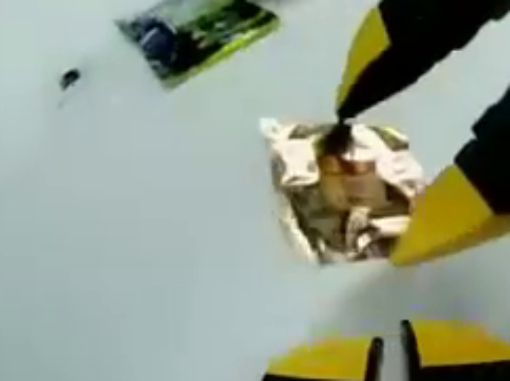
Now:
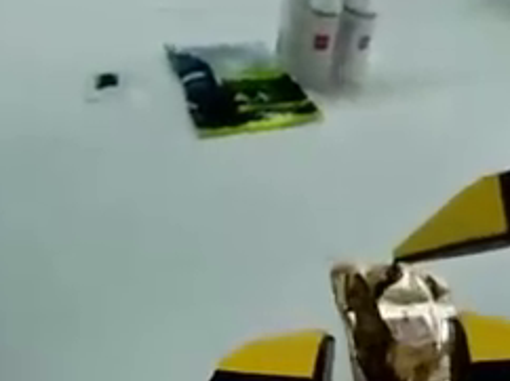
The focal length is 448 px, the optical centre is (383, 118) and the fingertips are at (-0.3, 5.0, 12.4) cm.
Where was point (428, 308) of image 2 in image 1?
[379, 152]
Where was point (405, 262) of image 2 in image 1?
[349, 116]
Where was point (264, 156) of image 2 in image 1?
[235, 78]
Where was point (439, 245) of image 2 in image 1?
[353, 84]
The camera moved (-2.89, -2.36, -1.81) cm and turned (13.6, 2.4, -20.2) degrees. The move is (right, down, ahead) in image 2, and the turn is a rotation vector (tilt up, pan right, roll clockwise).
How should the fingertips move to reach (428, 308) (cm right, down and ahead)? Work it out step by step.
Match in image 1: (379, 152)
Lens distortion: noticeable, but triangulation still works here
With the camera's turn undone = (379, 152) rotated by (-13.6, -2.4, 20.2) degrees = (329, 254)
Shift in x = 329 − 428 = -99 px
Pixels from centre = 329 − 383 = -54 px
Depth = (focal length × move right − pixels from centre × move ahead) ÷ shift = (448 × (-2.89) − (-54) × (-1.81)) ÷ (-99) = (-1294.72 − 97.74) ÷ (-99) = -1392.46 ÷ (-99) = 14.1 cm
Right of the camera ≈ 1.5 cm
Down from the camera ≈ 6.4 cm
From the fingertips = (right, down, depth) − fingertips = (1.5, 6.4, 14.1) − (-0.3, 5.0, 12.4) = (1.8, 1.4, 1.7) cm
Between the fingers? no
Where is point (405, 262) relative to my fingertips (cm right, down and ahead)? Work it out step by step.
Match in image 1: (349, 116)
Lens distortion: small
With the camera's turn undone = (349, 116) rotated by (-13.6, -2.4, 20.2) degrees = (313, 207)
Shift in x = 313 − 405 = -92 px
Pixels from centre = 313 − 383 = -70 px
Depth = (focal length × move right − pixels from centre × move ahead) ÷ shift = (448 × (-2.89) − (-70) × (-1.81)) ÷ (-92) = (-1294.72 − 126.7) ÷ (-92) = -1421.42 ÷ (-92) = 15.5 cm
Right of the camera ≈ 0.8 cm
Down from the camera ≈ 5.1 cm
From the fingertips = (right, down, depth) − fingertips = (0.8, 5.1, 15.5) − (-0.3, 5.0, 12.4) = (1.1, 0.1, 3.1) cm
Between the fingers? no
